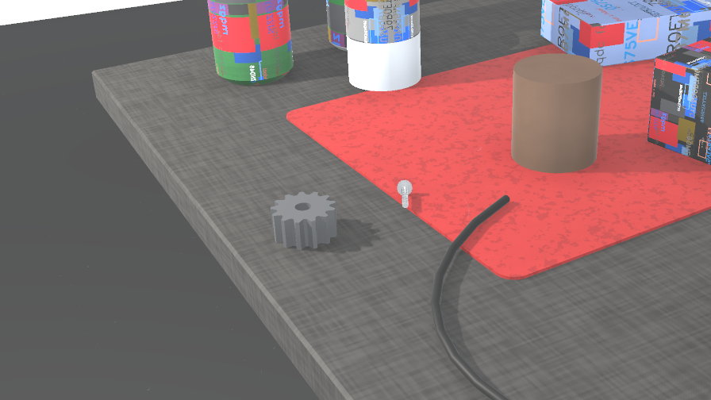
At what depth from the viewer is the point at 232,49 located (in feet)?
2.619

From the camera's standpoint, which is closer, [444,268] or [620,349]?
[620,349]

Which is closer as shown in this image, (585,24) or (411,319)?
(411,319)

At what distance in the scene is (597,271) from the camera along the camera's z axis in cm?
53.4

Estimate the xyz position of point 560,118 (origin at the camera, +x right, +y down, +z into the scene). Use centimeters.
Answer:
(13.1, -5.2, 61.9)

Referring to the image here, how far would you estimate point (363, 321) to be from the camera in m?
0.504

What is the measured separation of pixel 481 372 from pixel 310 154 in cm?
27.0

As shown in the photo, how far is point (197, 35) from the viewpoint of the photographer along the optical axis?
9.511 ft

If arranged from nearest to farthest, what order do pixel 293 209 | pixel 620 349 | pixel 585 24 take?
pixel 620 349, pixel 293 209, pixel 585 24

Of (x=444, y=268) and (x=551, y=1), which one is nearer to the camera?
(x=444, y=268)

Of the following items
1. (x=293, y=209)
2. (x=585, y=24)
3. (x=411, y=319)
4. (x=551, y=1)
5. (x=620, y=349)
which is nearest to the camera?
(x=620, y=349)

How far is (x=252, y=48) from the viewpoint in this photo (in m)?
0.796

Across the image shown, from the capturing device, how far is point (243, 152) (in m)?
0.697

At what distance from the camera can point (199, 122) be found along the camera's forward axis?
0.751m

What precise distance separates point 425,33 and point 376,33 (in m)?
0.161

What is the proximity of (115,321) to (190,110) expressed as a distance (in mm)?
890

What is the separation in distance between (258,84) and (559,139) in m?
0.292

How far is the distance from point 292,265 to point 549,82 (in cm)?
20.2

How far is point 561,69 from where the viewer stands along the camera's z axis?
2.070 feet

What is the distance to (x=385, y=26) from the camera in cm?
75.8

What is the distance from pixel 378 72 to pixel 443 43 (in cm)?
13.2

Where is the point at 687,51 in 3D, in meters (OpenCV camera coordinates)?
(0.222, -0.100, 0.650)

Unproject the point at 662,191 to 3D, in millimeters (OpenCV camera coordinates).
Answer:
(192, -5, 607)
